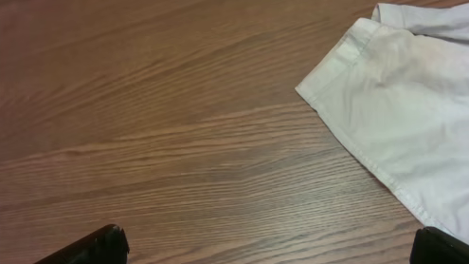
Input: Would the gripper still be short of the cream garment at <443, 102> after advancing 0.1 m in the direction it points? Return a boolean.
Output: True
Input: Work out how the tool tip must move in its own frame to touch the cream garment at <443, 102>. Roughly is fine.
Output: 0.19 m right / 0.04 m down / 0.25 m forward.
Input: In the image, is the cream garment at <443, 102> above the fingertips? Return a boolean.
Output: True.
